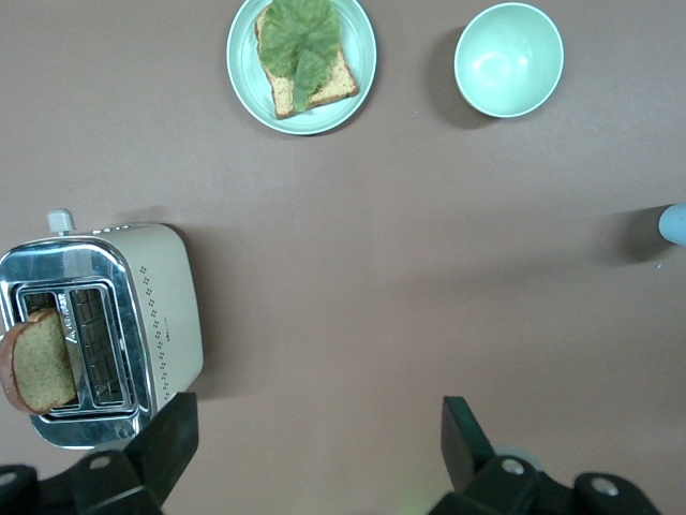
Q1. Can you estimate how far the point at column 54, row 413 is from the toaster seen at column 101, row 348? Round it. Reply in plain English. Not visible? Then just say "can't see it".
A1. The toaster seen at column 101, row 348 and the point at column 54, row 413 sit about 0.09 meters from each other.

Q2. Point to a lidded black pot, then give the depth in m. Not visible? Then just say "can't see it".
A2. can't see it

